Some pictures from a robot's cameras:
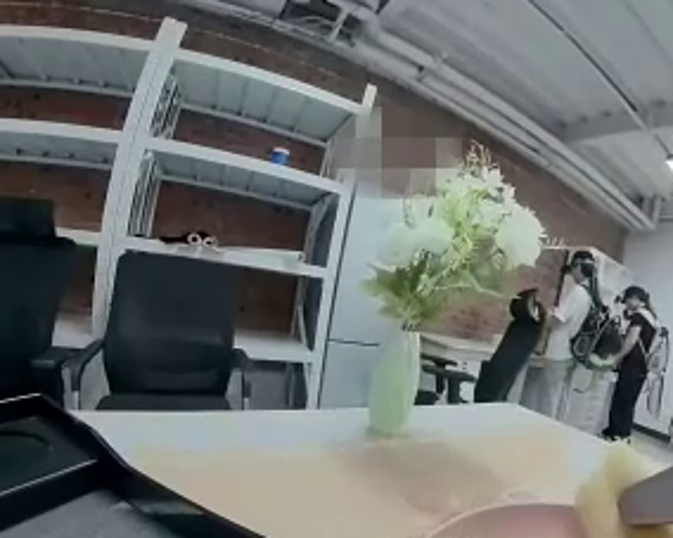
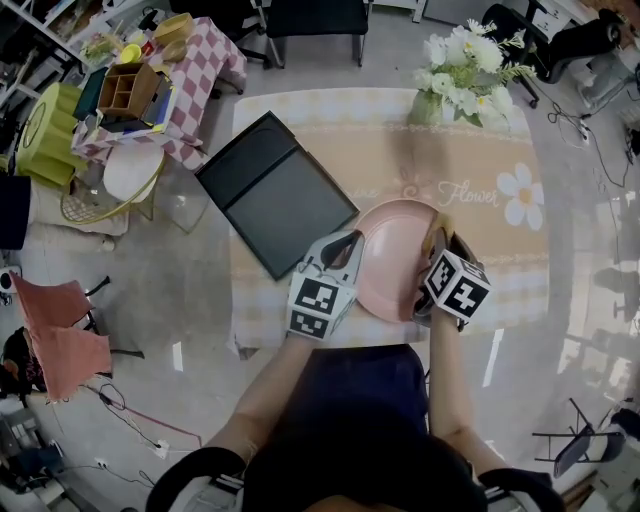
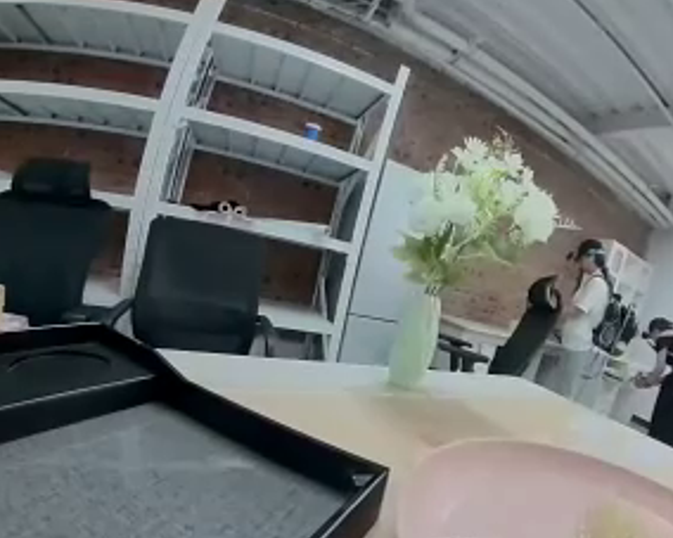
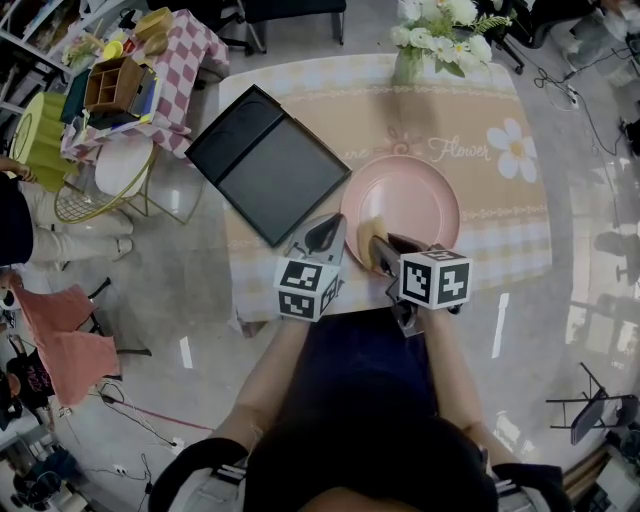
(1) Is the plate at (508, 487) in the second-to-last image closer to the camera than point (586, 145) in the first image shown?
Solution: yep
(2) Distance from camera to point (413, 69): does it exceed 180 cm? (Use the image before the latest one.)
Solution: yep
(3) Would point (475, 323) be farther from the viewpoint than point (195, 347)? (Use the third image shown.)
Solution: yep
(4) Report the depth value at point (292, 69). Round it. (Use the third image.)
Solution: 191 cm
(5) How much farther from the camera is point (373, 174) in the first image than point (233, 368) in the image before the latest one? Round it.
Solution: 218 cm
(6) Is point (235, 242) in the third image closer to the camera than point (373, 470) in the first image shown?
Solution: nope
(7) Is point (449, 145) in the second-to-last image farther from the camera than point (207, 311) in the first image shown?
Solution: yep
